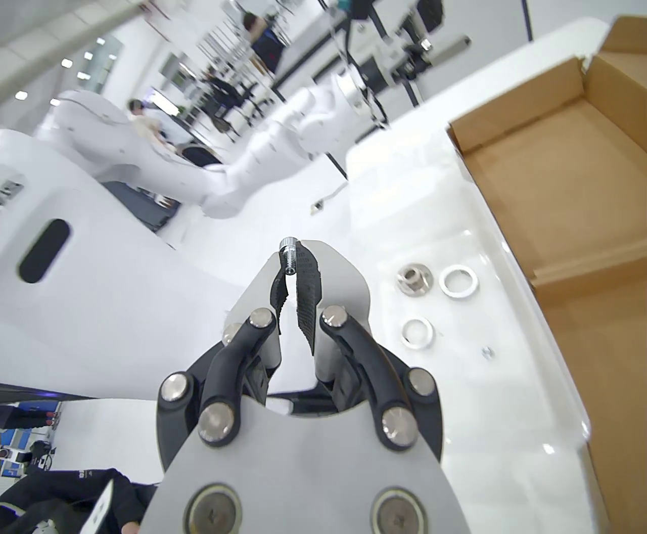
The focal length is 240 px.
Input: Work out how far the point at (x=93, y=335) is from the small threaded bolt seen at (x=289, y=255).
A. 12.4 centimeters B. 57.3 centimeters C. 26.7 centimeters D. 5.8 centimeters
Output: C. 26.7 centimeters
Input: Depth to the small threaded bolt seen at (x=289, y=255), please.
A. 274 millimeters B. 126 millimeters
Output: B. 126 millimeters
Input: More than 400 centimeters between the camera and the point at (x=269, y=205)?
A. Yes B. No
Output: B. No
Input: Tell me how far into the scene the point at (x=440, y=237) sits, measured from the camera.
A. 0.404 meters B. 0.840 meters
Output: A. 0.404 meters
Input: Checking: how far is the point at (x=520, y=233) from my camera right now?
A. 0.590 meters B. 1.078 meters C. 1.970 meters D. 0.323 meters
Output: D. 0.323 meters
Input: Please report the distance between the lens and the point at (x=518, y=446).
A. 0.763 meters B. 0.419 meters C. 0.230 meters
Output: C. 0.230 meters
